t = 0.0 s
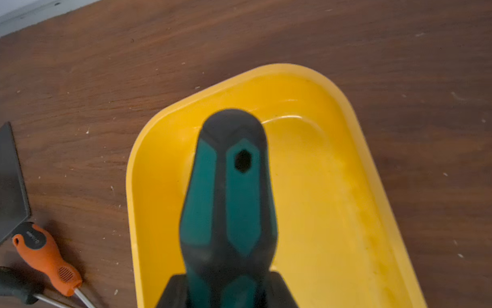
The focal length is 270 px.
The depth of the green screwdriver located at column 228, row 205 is 71 millimetres.
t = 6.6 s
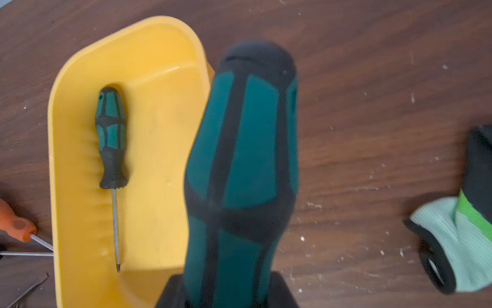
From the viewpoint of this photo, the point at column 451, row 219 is 206 millimetres away.
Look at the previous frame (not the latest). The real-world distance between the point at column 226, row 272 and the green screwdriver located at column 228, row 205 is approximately 16 millimetres.
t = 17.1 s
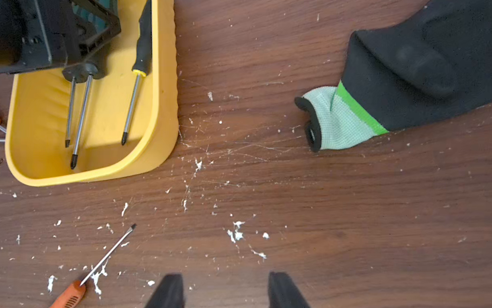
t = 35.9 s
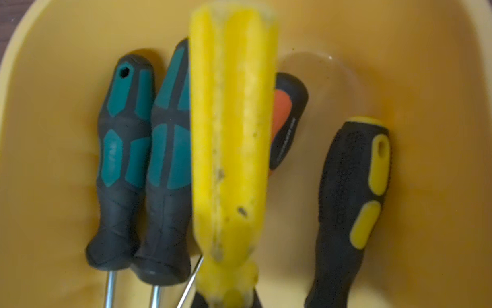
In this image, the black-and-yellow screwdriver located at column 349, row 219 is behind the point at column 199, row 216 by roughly 54 millimetres.
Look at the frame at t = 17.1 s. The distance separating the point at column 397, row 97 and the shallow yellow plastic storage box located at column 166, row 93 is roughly 191 millimetres.
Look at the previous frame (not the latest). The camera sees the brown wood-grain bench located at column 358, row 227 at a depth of 229 millimetres.
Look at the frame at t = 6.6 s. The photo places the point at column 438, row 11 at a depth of 228 millimetres.
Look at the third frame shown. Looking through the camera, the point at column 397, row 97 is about 229 millimetres away.
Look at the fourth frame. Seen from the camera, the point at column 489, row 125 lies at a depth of 81 millimetres.
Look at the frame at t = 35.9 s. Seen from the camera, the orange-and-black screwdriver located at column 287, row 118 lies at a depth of 125 millimetres.
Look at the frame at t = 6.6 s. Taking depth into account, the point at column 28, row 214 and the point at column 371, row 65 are 417 millimetres apart.
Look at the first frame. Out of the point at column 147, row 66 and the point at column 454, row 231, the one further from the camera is the point at column 147, row 66.
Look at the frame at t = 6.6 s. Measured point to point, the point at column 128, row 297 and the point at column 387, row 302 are 222 millimetres apart.
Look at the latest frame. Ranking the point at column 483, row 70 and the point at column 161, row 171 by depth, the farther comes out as the point at column 161, row 171.
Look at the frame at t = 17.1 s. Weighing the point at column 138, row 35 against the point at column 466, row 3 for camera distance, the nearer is the point at column 466, row 3.
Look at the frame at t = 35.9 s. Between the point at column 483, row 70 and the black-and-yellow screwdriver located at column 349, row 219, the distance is 64 millimetres.
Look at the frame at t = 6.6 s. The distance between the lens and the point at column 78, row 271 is 231 millimetres.
